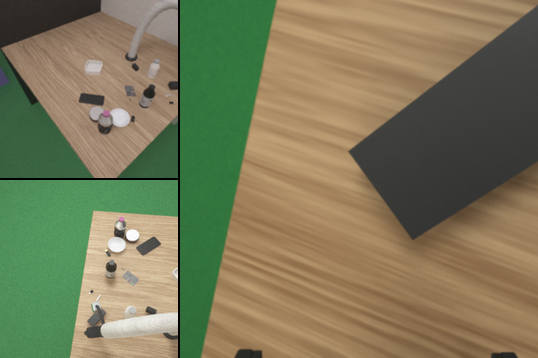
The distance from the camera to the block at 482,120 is 14.9 cm.
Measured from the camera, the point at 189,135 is 121.0 cm away.
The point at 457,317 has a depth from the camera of 20.0 cm.
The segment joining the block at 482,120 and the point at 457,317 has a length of 9.8 cm.
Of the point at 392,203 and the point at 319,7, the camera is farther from the point at 319,7.
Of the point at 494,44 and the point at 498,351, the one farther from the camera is the point at 498,351.
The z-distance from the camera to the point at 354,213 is 20.5 cm.
